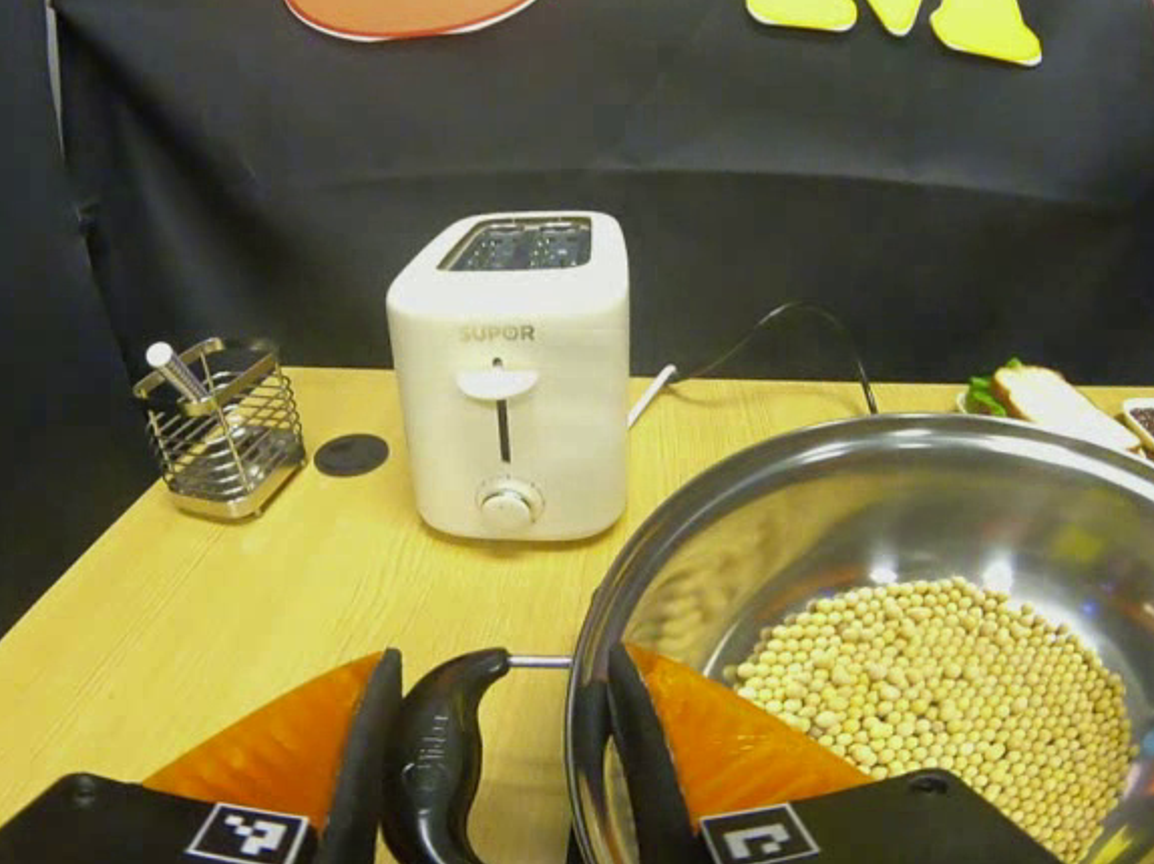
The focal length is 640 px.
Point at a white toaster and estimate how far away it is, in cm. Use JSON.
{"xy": [505, 304], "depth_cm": 28.2}
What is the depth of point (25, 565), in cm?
50.1
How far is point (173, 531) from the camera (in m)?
0.34
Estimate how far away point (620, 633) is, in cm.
15.3
